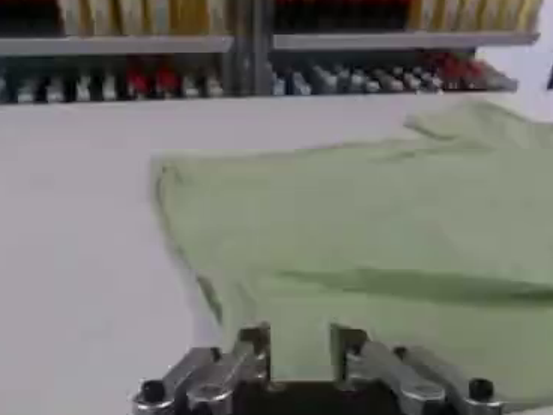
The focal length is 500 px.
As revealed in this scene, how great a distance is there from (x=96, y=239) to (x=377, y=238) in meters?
0.224

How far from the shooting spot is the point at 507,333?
0.315 metres

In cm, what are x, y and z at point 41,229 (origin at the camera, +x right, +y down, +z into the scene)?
(-19.0, 1.8, 39.7)

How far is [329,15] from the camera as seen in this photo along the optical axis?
1427mm

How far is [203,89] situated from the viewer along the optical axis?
145.8cm

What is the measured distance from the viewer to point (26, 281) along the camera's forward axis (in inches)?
13.37

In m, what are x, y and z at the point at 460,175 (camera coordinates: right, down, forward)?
(0.190, -0.033, 0.514)

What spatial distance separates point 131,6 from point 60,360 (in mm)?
1173

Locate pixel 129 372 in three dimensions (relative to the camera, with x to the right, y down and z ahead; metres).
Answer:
(-0.083, 0.093, 0.278)

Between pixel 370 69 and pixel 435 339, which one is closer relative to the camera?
pixel 435 339

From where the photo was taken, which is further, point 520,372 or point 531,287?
point 531,287

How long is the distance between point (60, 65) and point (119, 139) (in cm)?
109.3

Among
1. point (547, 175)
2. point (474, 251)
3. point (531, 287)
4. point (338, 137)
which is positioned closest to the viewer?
point (531, 287)

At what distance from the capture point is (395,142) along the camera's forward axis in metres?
0.583

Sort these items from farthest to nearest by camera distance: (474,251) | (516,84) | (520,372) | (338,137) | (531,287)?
1. (516,84)
2. (338,137)
3. (474,251)
4. (531,287)
5. (520,372)

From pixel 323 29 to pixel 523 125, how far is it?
2.862 feet

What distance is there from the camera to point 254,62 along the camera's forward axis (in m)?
1.323

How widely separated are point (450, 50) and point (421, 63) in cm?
13.7

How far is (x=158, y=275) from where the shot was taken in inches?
13.97

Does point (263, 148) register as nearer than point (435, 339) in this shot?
No

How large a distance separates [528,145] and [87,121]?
0.535 meters

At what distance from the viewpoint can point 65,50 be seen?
1.240 metres

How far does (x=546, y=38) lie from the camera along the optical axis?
2.278 meters
